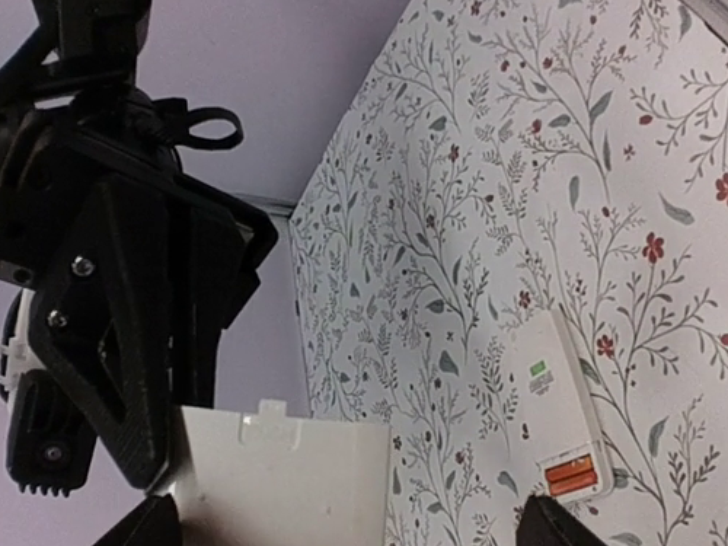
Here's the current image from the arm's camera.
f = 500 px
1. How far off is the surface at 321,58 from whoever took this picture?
About 71.8 cm
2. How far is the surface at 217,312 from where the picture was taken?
About 13.1 cm
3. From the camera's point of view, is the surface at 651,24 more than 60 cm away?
No
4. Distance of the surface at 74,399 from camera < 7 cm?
No
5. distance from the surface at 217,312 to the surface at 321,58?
About 67.9 cm
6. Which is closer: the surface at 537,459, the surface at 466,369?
The surface at 537,459
